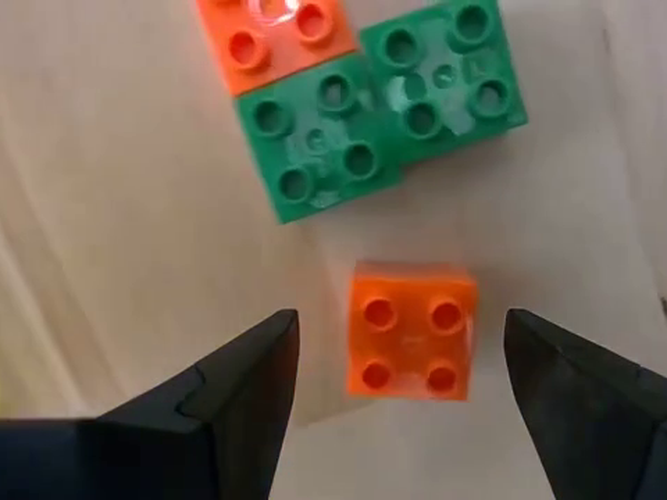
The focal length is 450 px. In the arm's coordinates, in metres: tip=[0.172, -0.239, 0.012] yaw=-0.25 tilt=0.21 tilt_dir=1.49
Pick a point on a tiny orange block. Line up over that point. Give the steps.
Tiny orange block: pixel (413, 331)
Going straight down, the gripper lands at: (406, 329)
Offset right in the picture ≈ 0.002 m
Offset up in the picture ≈ 0.000 m
Picture right, in the arm's axes = (cos(yaw), sin(yaw)) = (cos(-0.25), sin(-0.25)) = (0.969, -0.247)
Picture up, in the arm's axes = (-sin(yaw), cos(yaw)) = (0.247, 0.969)
Move = offset right · picture right + offset up · picture up = 0.002 · (0.969, -0.247) + 0.000 · (0.247, 0.969) = (0.002, 0.000) m
Goal = tip + move = (0.172, -0.239) + (0.002, 0.000) = (0.174, -0.239) m
Length of the move = √(0.002² + 0.000²) = 0.002 m
Already lined up (within 0.02 m)? 0.002 < 0.02, so yes
